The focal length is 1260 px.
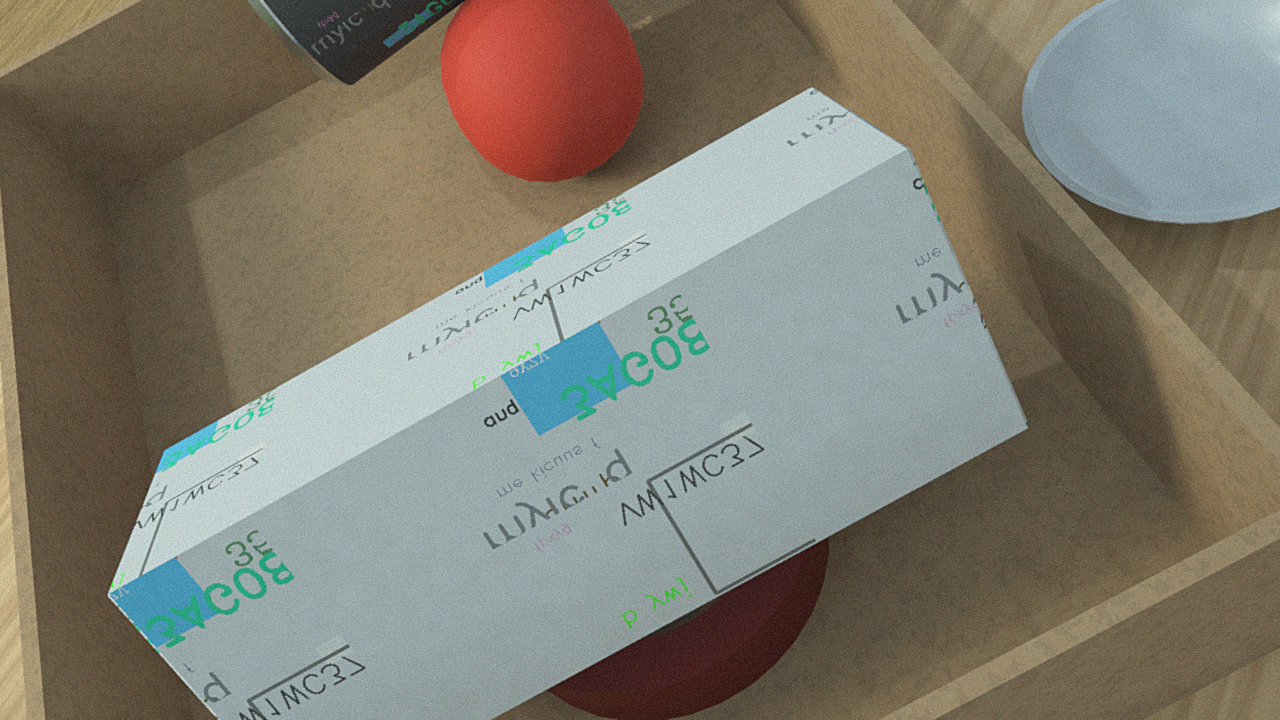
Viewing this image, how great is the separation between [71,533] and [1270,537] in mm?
330

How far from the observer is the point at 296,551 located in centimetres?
28.1

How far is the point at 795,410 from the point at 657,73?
0.242m

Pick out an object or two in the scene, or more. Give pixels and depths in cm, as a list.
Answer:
- bowl (1163, 108): 41.0 cm

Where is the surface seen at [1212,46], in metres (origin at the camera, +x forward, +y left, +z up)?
(0.415, -0.188, 0.103)

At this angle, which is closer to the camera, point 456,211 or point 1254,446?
point 1254,446

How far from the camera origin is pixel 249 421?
1.073 ft

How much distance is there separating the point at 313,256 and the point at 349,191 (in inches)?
1.29

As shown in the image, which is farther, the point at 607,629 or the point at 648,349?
the point at 607,629

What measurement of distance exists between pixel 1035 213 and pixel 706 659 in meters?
0.146

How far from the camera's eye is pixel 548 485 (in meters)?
0.285

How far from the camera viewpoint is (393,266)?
482 mm

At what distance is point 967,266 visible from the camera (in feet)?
1.319

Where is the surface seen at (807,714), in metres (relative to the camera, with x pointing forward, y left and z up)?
(0.341, -0.045, -0.096)

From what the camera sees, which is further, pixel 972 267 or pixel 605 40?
pixel 605 40

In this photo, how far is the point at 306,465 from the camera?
0.283 metres

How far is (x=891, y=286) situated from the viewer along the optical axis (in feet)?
0.919

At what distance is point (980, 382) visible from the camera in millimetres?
293
